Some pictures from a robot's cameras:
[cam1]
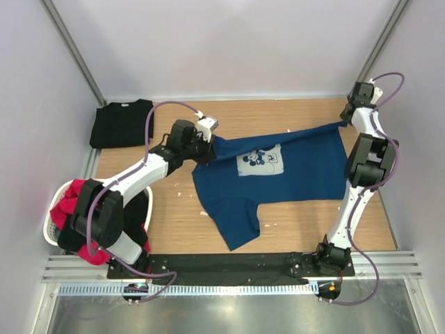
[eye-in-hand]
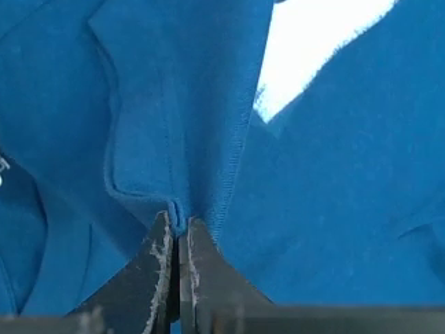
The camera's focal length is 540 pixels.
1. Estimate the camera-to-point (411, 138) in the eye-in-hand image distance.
12.5 inches
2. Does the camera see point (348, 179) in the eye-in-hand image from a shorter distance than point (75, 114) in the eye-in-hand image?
no
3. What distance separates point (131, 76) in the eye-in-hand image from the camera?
9.6 inches
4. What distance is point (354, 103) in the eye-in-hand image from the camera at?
12.2 inches
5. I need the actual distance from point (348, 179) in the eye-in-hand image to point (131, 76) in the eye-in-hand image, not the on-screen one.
5.3 inches
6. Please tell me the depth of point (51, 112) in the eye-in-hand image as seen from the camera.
10.0 inches
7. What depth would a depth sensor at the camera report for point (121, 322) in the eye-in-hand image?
3.0 inches
